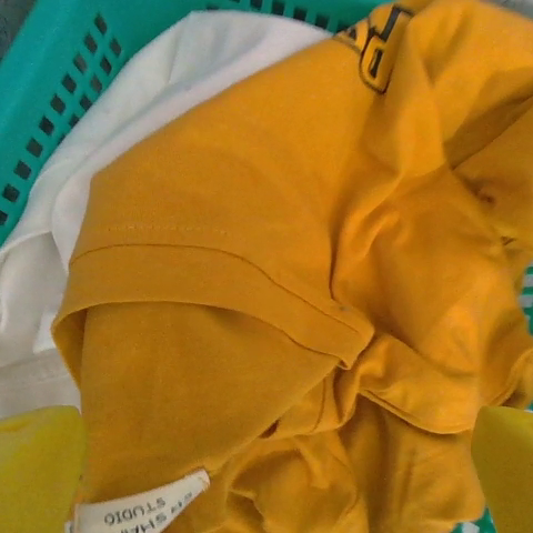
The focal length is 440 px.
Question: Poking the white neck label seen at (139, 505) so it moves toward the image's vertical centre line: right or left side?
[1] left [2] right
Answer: [1] left

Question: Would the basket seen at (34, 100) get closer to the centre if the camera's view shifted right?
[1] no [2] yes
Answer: [1] no

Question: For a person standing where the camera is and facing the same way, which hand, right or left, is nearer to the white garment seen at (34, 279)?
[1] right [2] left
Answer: [2] left

